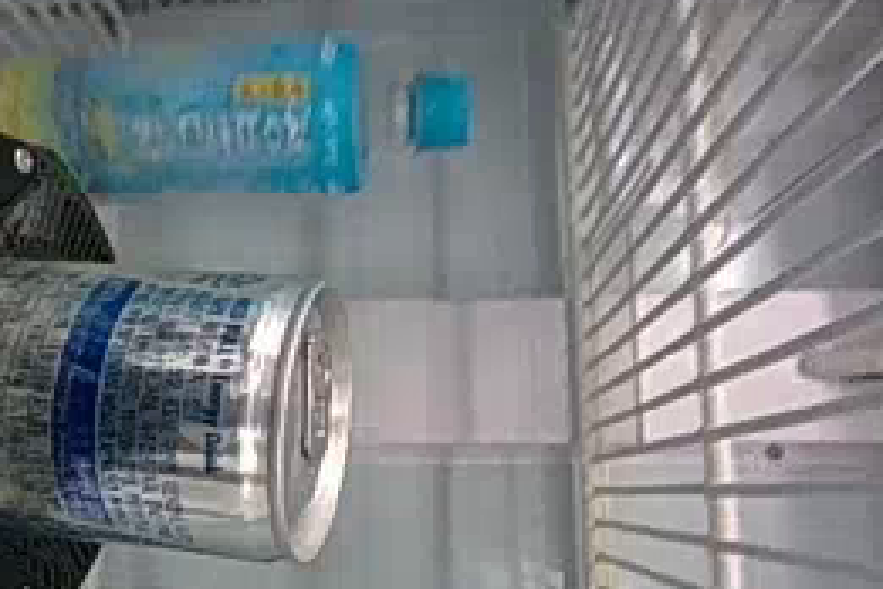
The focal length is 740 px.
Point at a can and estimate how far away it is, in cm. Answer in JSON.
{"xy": [72, 394], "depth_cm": 12.2}
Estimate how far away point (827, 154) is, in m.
0.413
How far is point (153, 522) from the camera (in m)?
0.125
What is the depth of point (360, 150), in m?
0.307
